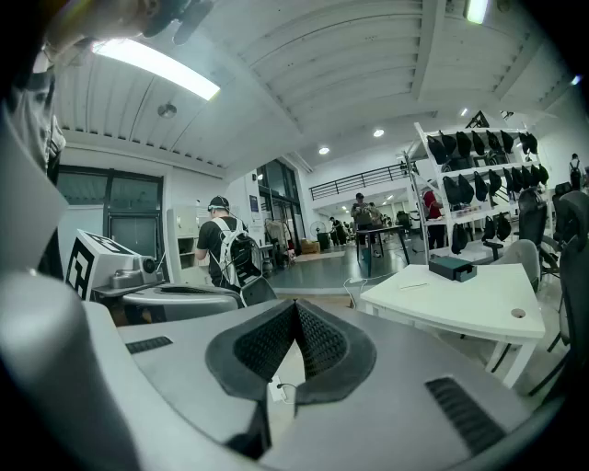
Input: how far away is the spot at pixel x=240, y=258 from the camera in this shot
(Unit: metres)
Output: 1.151m
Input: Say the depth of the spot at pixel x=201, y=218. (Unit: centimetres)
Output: 196.0cm
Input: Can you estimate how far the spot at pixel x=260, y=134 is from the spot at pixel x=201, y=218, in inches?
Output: 66.0in
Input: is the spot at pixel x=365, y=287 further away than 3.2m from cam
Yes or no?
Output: no
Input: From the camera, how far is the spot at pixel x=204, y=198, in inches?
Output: 95.7in
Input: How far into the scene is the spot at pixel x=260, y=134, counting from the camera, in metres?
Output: 2.008m
